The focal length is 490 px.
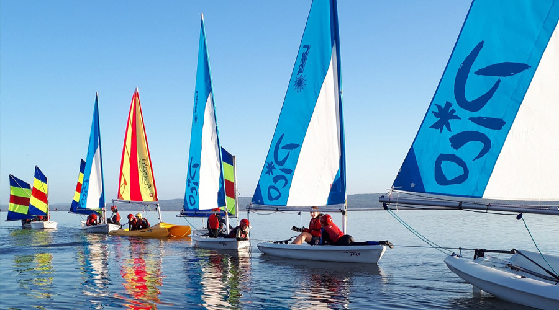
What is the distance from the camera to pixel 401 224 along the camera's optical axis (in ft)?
119

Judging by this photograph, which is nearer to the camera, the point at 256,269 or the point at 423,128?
the point at 423,128

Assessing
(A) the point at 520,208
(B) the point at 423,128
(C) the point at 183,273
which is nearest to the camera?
(A) the point at 520,208

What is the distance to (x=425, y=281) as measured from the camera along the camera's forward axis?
42.9 feet

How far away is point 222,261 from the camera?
57.8 feet

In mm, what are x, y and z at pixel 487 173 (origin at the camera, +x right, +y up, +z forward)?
(4105, -374, 9711)

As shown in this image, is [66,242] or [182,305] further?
[66,242]

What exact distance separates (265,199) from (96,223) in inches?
849

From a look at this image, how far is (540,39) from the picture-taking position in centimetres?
927

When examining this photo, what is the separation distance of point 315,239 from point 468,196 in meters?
8.42

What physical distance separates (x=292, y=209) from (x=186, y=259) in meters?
4.43

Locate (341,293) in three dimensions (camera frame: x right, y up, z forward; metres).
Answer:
(1.46, -3.28, 11.62)

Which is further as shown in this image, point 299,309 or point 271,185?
point 271,185

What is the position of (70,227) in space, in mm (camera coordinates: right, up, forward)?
(-19083, -6607, 44875)

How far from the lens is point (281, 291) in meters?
12.0

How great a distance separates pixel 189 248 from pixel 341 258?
9.01 metres

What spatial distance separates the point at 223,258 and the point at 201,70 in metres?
10.00

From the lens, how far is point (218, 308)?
10.2 m

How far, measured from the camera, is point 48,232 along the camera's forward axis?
35750mm

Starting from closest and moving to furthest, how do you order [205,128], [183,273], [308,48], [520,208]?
[520,208] < [183,273] < [308,48] < [205,128]

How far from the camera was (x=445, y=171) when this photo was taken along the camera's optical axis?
10.4 metres

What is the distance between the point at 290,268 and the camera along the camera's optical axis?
1577 centimetres

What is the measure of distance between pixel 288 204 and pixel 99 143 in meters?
22.0
